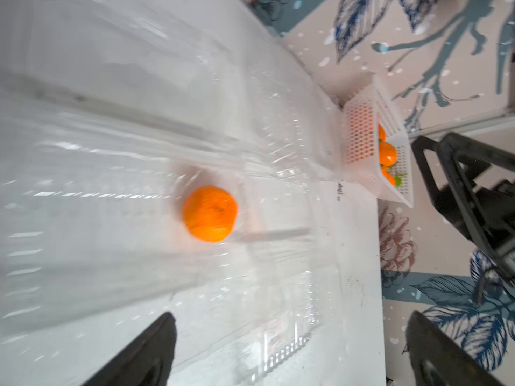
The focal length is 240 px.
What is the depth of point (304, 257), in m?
0.435
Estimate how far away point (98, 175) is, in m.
0.208
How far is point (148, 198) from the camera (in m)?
0.238
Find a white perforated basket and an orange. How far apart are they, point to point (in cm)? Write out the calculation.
White perforated basket: pixel (369, 109), depth ≈ 57.6 cm
Orange: pixel (211, 207), depth ≈ 24.8 cm
Gap across the image ≈ 34.1 cm
Depth gap = 57.6 - 24.8 = 32.8 cm
Straight-line distance = sqrt(gap across the image^2 + depth gap^2) = sqrt(34.1^2 + 32.8^2) = 47.3 cm
